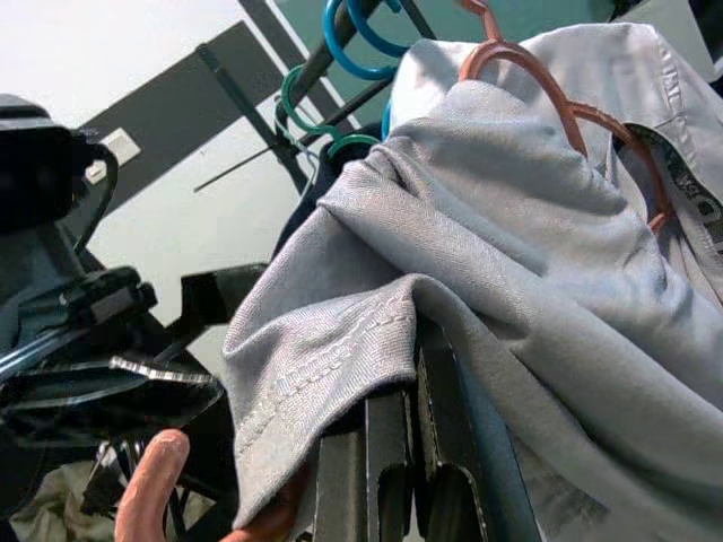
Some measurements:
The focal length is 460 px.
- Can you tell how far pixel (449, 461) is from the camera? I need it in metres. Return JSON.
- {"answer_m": 0.064}
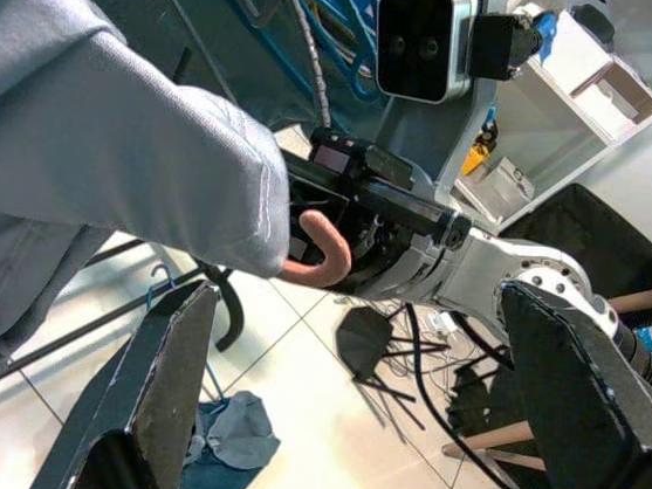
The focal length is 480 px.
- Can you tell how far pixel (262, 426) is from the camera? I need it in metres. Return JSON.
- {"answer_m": 0.947}
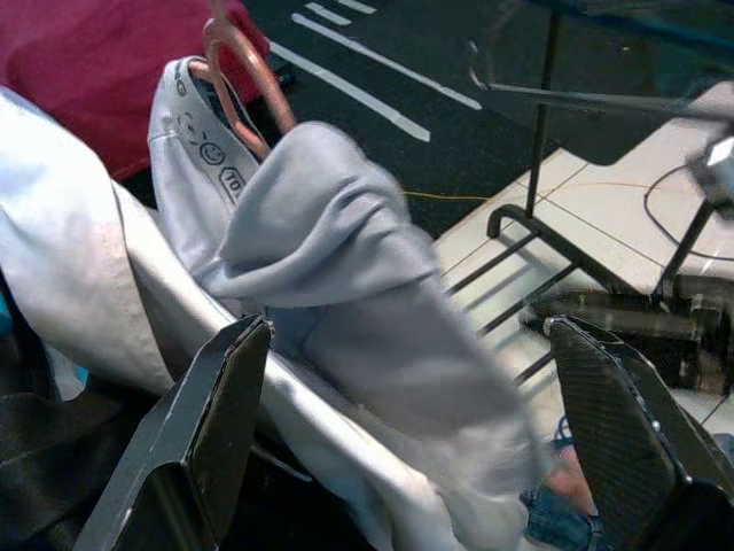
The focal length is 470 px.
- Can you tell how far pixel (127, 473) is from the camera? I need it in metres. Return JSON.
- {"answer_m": 0.066}
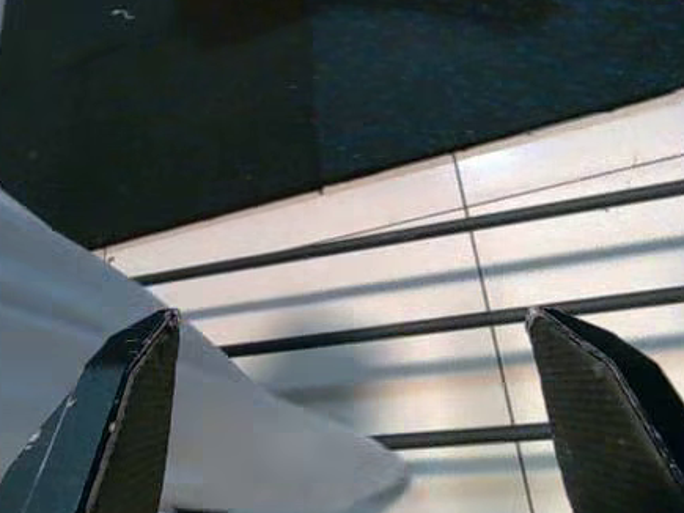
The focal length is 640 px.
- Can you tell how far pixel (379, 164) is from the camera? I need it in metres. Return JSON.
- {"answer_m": 0.920}
